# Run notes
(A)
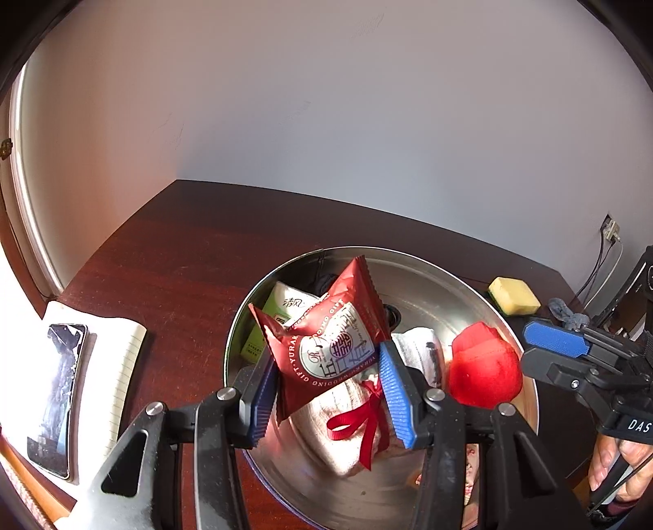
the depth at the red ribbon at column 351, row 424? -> 12.1 centimeters
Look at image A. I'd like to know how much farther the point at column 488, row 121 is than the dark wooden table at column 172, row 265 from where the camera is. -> 8.5 centimeters
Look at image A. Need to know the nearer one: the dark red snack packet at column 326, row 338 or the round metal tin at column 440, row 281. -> The dark red snack packet
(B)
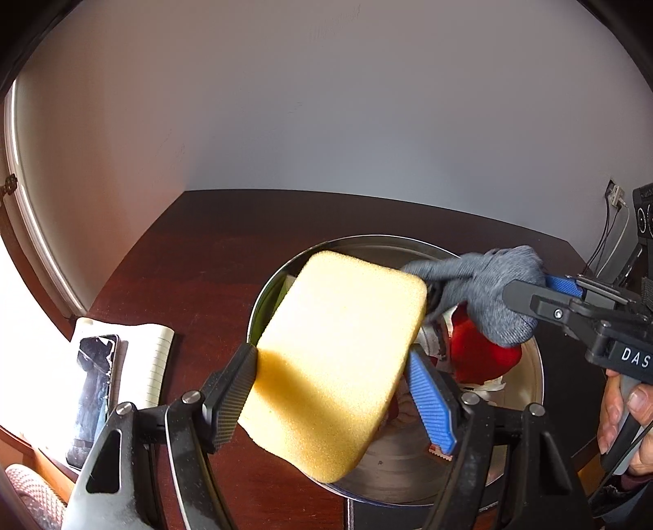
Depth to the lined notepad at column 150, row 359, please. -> 18.4 centimeters
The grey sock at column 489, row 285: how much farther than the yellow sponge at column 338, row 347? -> 3.5 centimeters
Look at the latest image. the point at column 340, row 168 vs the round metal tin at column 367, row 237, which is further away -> The point at column 340, row 168
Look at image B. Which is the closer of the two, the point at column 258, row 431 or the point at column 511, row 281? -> The point at column 258, row 431
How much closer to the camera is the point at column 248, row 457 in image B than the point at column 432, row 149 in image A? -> 24.3 centimeters
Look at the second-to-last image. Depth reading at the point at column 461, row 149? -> 38.3 centimeters
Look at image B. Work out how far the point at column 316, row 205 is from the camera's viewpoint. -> 43.4 centimeters
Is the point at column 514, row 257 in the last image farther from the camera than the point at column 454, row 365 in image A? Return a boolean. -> False
